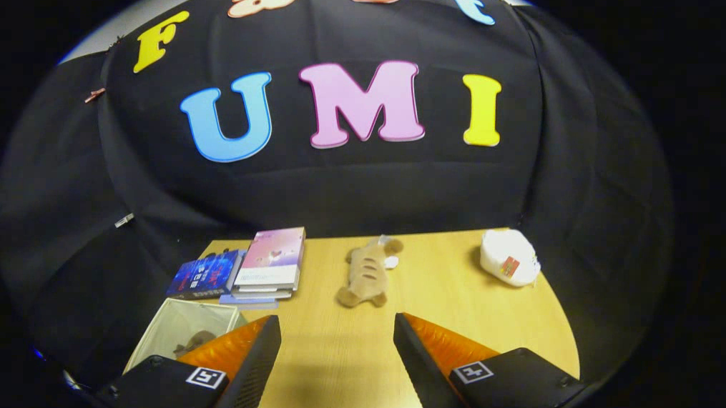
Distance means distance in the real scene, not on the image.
how far apart the spot at 517,306 and the spot at 383,202 21.7 in
Find the black cloth wall and give the pixel. 332,190
Between the spot at 162,331 and the spot at 382,354, what's the distance? 18.2 in
Please tell me the depth of the wooden table near 332,389 as seen from the camera. 11.7 in
